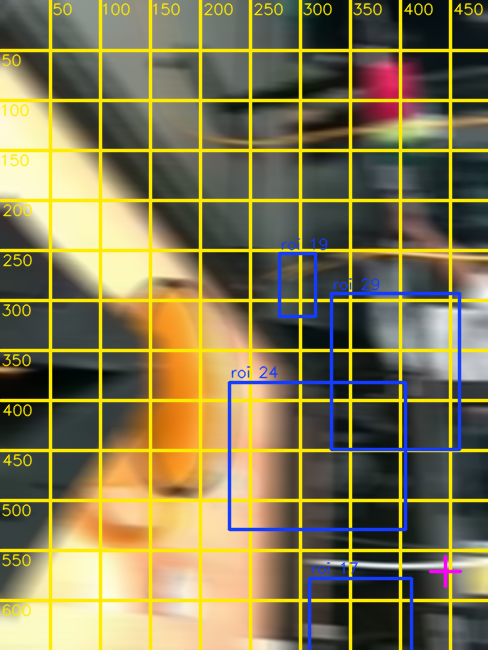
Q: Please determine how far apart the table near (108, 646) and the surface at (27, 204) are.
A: 0.9 ft
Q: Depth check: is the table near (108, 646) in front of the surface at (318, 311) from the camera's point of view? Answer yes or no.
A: Yes
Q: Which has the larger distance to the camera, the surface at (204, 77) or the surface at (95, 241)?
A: The surface at (204, 77)
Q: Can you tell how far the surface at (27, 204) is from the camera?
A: 1.3 ft
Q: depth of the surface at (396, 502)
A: 4.0 ft
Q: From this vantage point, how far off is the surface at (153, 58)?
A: 8.7 ft
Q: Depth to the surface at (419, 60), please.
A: 14.5 ft
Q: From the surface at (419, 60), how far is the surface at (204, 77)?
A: 6.5 ft
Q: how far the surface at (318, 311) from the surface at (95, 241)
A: 9.7 ft
